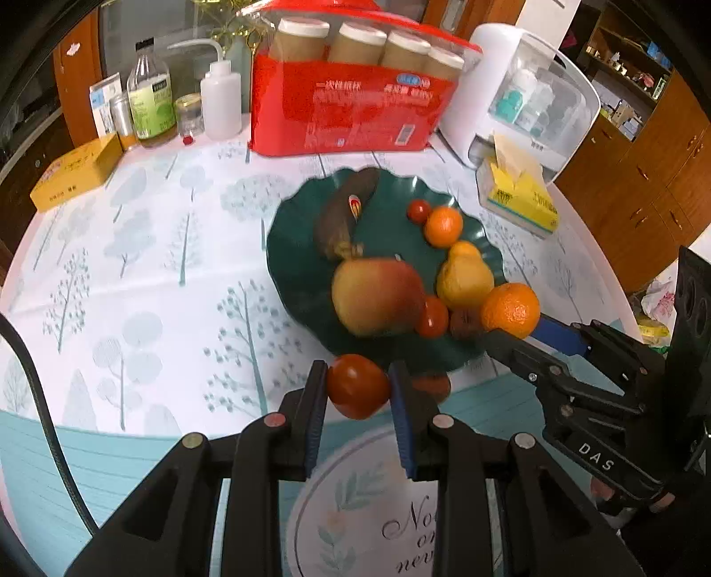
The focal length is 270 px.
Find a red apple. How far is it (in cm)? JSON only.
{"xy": [378, 296], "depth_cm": 17.3}
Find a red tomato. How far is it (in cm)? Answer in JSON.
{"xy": [358, 385], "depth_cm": 10.4}
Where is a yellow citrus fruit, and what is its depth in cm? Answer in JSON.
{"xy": [465, 280], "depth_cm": 21.6}
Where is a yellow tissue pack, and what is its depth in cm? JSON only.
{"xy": [520, 200], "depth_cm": 32.1}
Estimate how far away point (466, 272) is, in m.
0.217
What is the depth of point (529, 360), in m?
0.121
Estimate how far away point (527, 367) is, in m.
0.119
